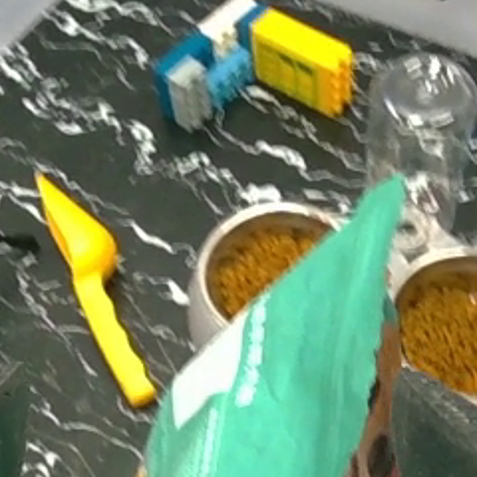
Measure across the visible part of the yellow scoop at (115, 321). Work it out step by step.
True size ≈ 19.5 cm
Endpoints: (66, 194), (147, 402)
Size in pixels = √((147 − 66)² + (402 − 194)²) = 223 px
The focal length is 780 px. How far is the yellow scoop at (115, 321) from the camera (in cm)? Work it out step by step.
Depth = focal length × true size / size in pixels = 780 × 19.5 / 223 = 68.2 cm
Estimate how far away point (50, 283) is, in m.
0.701
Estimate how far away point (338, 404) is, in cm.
25.5
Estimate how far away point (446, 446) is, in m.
0.115
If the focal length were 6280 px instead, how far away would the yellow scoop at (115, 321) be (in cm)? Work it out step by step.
Depth = focal length × true size / size in pixels = 6280 × 19.5 / 223 = 549.1 cm
